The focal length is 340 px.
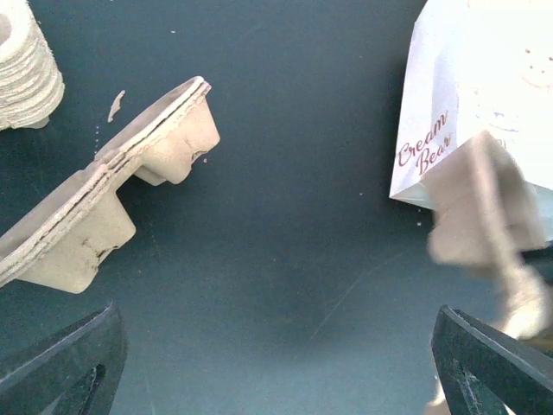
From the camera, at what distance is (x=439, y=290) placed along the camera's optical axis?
1.228 ft

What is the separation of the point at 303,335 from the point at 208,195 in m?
0.160

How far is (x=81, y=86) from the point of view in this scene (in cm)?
33.0

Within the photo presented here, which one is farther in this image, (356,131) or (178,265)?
(356,131)

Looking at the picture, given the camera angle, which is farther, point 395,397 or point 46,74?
point 395,397

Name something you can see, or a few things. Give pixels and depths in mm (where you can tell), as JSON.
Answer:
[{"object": "bag", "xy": [483, 104], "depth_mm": 304}, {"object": "held carrier", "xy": [483, 215]}]

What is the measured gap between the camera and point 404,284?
364mm

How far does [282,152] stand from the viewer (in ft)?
1.225

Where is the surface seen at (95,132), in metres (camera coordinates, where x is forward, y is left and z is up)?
(0.319, 0.172, 0.073)

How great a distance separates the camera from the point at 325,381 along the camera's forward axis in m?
0.306

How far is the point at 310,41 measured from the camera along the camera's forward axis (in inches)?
17.46

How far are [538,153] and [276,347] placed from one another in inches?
11.47

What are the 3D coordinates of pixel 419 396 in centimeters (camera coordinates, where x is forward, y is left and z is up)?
(32.7, -13.8, -18.2)

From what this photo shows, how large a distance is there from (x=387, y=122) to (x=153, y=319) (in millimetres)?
354

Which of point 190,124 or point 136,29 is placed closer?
point 190,124

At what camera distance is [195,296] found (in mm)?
297

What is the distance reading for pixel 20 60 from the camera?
0.217 meters

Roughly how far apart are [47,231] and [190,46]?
0.276 metres
